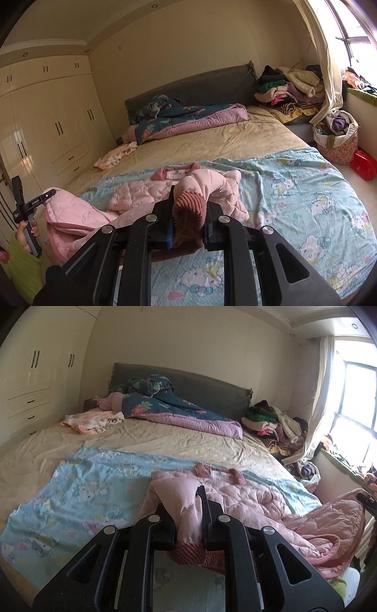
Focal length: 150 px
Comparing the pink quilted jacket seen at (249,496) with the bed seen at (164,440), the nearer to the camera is the pink quilted jacket.
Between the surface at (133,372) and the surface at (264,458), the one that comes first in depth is the surface at (264,458).
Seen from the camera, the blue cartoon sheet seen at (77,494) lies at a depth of 1.2 ft.
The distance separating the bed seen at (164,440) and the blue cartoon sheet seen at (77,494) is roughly 2.2 ft.
